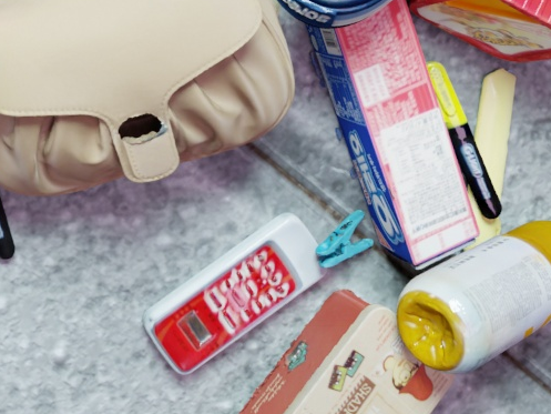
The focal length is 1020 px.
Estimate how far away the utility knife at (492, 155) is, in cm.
75.0
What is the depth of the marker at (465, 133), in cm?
73.5
